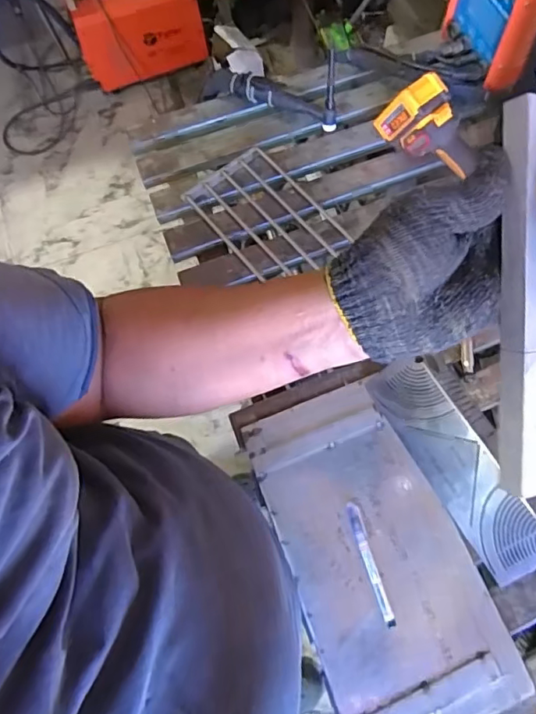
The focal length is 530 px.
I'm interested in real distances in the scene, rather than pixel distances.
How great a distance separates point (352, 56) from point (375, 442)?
67.6cm

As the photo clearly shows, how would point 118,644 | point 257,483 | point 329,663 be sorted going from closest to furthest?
point 118,644, point 329,663, point 257,483

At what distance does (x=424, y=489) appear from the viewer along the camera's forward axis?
0.673m

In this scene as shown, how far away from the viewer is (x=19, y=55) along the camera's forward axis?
2.104m

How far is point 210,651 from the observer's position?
14.64 inches

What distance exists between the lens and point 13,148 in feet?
6.374

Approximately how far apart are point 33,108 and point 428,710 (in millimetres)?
2195

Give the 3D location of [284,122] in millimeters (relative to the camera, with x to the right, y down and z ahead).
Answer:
(30, -411, 882)

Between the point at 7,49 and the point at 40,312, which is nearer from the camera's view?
the point at 40,312

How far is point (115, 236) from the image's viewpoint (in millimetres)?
1781

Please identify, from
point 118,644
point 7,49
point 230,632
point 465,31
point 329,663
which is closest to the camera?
point 118,644

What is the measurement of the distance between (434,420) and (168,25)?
1778 millimetres

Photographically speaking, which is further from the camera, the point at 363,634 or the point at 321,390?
the point at 321,390

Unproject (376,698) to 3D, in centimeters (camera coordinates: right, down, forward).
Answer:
(11.8, 35.3, 61.0)

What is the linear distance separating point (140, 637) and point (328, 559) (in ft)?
1.161

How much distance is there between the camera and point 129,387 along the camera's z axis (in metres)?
0.429

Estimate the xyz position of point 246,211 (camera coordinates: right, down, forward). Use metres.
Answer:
(-0.033, -0.233, 0.825)

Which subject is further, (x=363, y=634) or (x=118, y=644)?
(x=363, y=634)

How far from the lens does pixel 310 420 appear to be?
2.338 feet

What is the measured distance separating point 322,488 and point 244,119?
0.624 metres

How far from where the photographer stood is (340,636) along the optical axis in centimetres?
63.2

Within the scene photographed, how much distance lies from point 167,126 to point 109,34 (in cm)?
117.8

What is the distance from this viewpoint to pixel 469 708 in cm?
59.4
